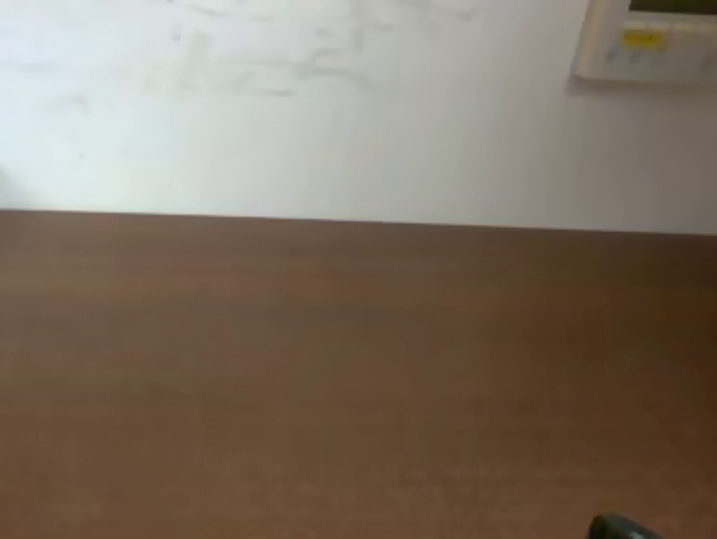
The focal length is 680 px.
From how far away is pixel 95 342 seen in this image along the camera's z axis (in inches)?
16.42

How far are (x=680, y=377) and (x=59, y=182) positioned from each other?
0.51 m

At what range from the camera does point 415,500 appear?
13.45 inches

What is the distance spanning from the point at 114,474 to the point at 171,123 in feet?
1.14

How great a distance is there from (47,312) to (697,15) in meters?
0.58

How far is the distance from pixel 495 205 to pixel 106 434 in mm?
452

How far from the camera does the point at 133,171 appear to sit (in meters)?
0.59

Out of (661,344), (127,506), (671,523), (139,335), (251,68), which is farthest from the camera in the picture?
(251,68)

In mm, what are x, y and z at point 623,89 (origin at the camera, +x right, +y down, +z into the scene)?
(228, -158, 653)

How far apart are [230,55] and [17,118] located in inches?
7.44

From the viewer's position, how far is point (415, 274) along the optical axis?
570 millimetres

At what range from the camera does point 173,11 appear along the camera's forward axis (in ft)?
1.76

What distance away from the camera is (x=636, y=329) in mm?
543

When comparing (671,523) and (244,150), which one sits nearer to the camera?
(671,523)

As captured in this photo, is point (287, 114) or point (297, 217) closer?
point (287, 114)

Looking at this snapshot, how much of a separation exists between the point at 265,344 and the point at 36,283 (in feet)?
0.59

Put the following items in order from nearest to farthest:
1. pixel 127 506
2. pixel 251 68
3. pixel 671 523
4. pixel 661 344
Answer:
pixel 127 506 < pixel 671 523 < pixel 661 344 < pixel 251 68

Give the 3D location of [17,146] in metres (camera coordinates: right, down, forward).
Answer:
(-0.295, -0.108, 0.557)

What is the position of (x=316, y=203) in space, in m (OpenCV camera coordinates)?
(-0.041, -0.062, 0.643)

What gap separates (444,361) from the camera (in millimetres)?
461

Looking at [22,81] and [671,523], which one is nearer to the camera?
[671,523]

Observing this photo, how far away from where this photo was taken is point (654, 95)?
2.177 ft

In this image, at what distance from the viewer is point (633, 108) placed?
665 millimetres
